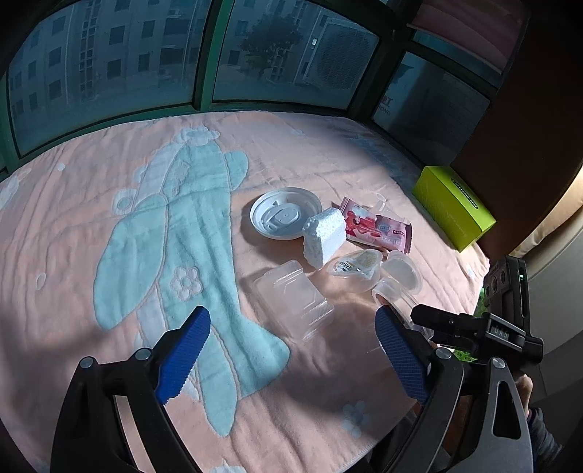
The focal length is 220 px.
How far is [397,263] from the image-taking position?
25.6cm

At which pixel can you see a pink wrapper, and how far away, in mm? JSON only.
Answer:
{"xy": [379, 229], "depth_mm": 338}

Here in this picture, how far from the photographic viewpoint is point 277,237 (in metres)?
0.270

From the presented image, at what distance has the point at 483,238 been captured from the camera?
0.458 metres

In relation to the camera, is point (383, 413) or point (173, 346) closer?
point (173, 346)

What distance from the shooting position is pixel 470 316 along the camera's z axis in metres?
0.134

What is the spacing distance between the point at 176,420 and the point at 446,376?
20.7 cm

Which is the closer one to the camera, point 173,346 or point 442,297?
point 173,346

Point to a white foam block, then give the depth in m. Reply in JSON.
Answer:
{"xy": [324, 238], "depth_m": 0.244}

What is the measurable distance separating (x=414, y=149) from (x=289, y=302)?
835 mm

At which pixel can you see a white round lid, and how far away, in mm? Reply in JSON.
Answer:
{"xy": [282, 217], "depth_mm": 301}

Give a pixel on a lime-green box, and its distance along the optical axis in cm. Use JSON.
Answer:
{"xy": [454, 206], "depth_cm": 40.0}

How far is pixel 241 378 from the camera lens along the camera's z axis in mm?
180

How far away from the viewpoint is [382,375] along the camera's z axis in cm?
21.3

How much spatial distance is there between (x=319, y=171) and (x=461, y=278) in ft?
1.209

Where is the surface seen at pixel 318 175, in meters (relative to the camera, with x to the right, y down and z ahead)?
(0.053, -0.139, 0.415)

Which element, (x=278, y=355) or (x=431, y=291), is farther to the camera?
(x=431, y=291)

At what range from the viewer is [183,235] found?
0.256 m

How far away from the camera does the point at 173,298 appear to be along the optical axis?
0.209m

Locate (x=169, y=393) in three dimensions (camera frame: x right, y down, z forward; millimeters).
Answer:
(-45, 55, 61)

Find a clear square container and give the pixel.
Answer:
(293, 297)

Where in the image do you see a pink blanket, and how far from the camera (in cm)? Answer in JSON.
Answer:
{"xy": [109, 182], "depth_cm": 26.7}

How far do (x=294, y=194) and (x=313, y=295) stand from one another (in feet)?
0.492
